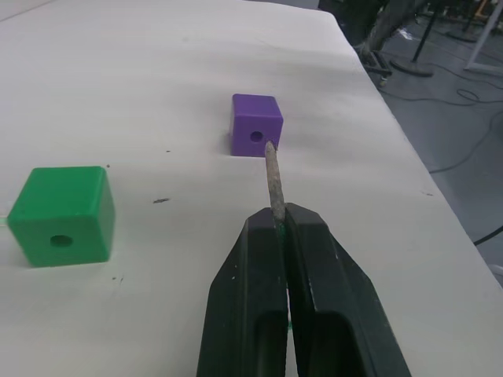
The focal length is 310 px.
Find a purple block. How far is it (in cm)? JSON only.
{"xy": [257, 126], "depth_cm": 18.1}
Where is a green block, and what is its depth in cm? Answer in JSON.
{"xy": [60, 214], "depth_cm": 10.7}
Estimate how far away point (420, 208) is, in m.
0.180
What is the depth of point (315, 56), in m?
0.360
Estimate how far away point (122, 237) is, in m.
0.137
